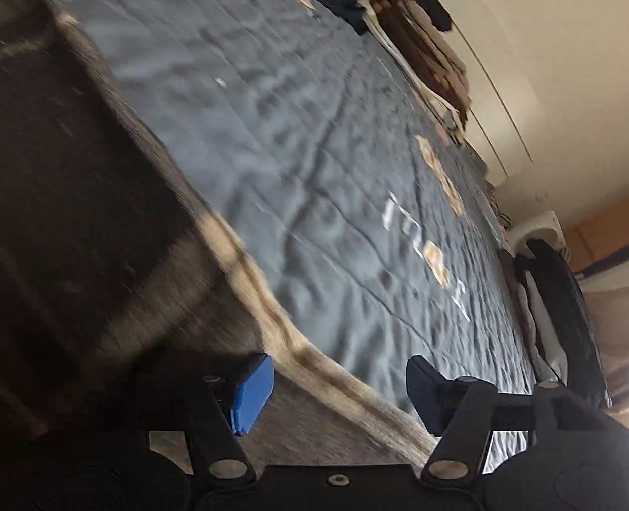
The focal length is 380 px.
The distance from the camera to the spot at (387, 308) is 11 inches.
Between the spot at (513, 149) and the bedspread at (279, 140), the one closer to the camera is the bedspread at (279, 140).
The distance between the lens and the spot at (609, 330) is 53 inches.
